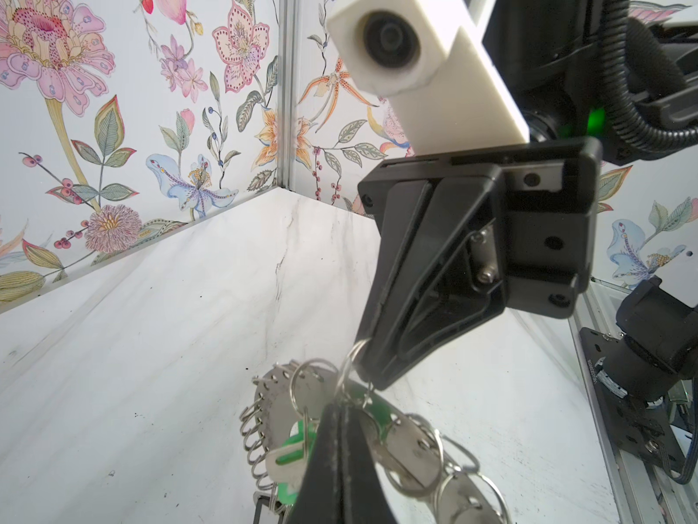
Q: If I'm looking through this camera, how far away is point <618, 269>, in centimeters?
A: About 63.7cm
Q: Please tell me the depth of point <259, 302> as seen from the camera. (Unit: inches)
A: About 17.6in
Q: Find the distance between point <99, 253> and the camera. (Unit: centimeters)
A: About 48.5cm
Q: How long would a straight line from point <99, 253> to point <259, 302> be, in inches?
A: About 11.7in
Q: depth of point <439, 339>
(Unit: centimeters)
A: About 12.8cm
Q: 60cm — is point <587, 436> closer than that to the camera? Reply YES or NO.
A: YES
